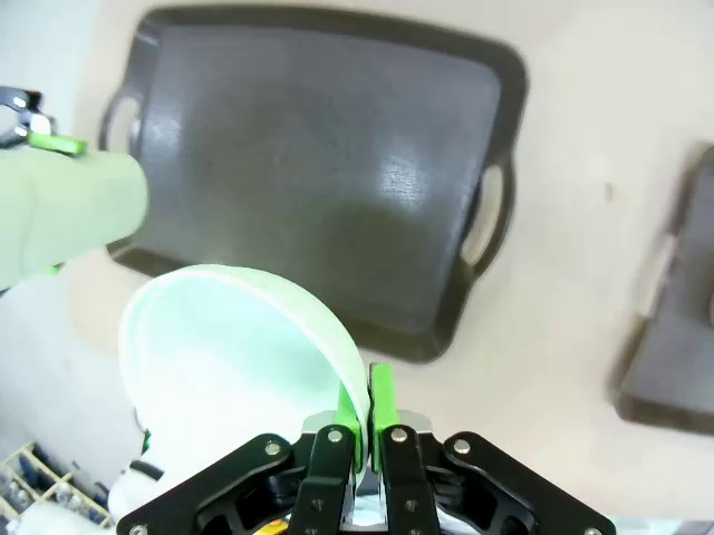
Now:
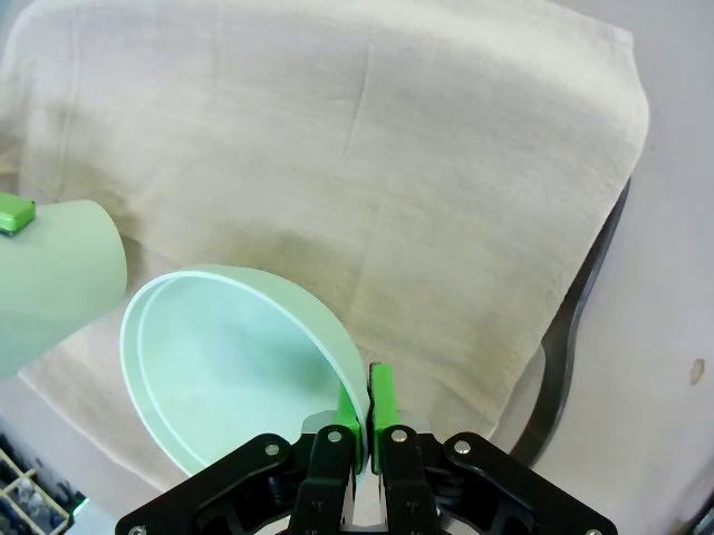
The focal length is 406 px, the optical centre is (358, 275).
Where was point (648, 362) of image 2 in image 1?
[571, 184]
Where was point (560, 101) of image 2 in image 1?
[488, 47]
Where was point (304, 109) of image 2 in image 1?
[359, 64]
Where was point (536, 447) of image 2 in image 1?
[506, 219]
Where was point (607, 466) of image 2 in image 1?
[565, 259]
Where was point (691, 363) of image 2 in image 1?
[602, 185]
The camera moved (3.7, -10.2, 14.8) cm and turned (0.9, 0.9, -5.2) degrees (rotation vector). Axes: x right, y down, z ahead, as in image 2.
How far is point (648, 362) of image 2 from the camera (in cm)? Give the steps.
Match in image 1: (571, 184)
Lens distortion: too large to triangulate
Depth by eye ≈ 16.6 cm
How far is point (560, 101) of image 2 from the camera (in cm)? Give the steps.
Match in image 1: (488, 47)
Lens distortion: too large to triangulate
Depth by eye ≈ 13.5 cm
